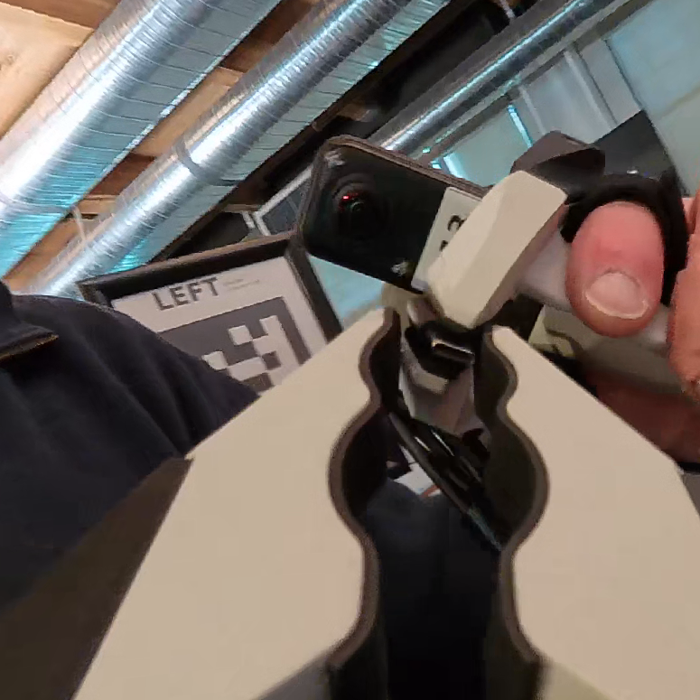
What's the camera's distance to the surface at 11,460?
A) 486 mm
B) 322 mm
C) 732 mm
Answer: B)
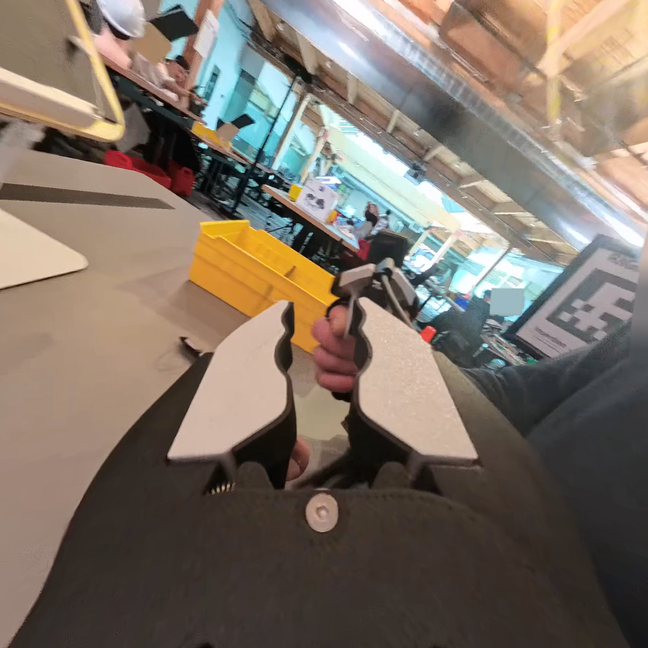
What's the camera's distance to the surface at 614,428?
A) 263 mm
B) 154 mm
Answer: A)
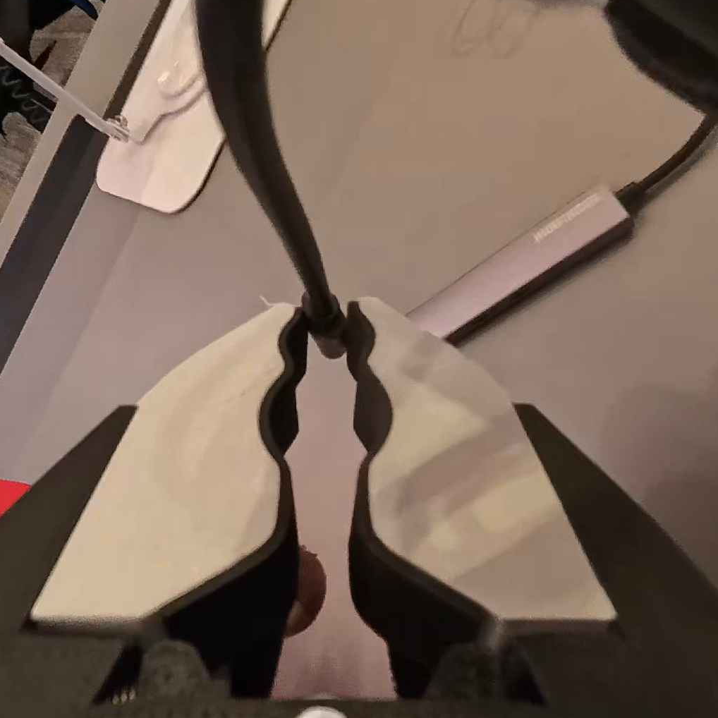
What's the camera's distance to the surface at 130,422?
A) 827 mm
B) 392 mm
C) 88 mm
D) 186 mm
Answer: C)
